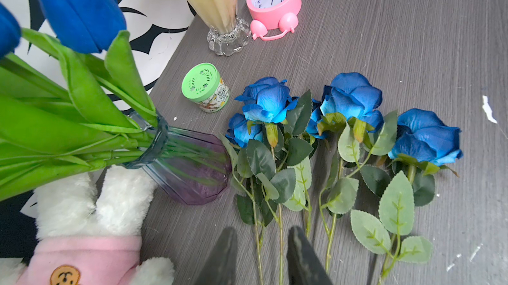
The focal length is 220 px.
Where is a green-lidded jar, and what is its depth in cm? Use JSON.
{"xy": [204, 87], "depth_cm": 35.3}
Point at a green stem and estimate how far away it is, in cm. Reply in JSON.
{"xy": [330, 238], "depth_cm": 22.1}
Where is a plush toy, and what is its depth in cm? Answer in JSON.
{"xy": [83, 276], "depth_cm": 24.6}
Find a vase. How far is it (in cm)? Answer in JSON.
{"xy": [184, 160], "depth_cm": 24.1}
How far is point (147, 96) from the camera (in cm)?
17.7
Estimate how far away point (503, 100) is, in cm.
25.2
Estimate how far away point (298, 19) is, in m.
0.421
